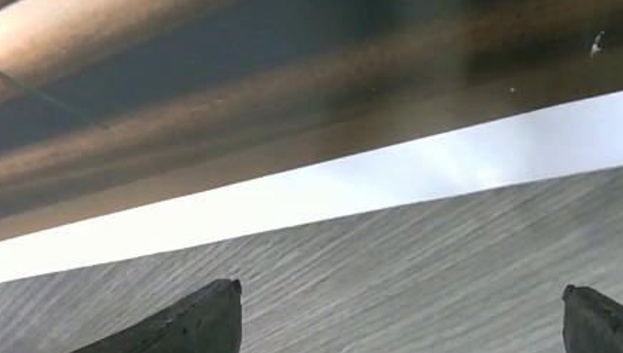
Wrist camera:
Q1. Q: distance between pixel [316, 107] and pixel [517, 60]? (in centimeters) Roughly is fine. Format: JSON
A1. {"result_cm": 5}

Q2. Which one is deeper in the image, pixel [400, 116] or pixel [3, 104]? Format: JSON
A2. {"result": "pixel [3, 104]"}

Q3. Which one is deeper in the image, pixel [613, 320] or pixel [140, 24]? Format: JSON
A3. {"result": "pixel [140, 24]"}

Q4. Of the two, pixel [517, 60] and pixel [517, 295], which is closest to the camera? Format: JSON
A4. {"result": "pixel [517, 60]"}

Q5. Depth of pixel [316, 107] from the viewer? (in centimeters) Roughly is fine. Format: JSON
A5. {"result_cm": 15}

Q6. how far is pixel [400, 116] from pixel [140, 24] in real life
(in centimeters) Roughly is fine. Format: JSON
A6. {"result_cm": 7}

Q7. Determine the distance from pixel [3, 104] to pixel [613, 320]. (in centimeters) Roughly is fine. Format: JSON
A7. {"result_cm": 17}

